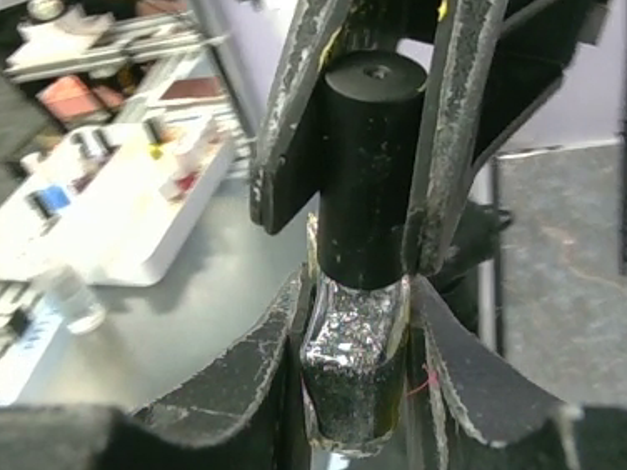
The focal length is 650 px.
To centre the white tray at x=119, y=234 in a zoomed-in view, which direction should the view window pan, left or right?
left
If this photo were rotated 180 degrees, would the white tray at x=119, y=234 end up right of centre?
yes
